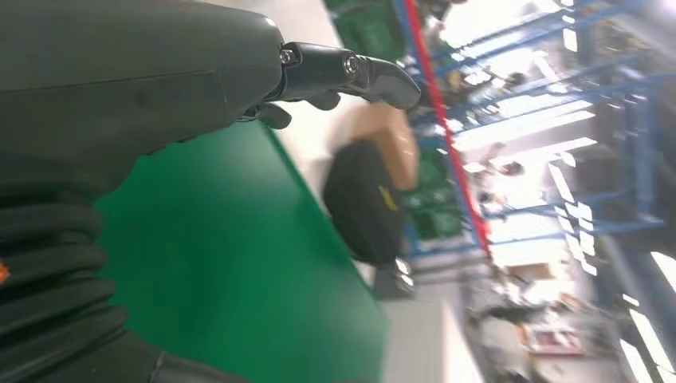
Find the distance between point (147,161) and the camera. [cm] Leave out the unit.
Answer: 39.5
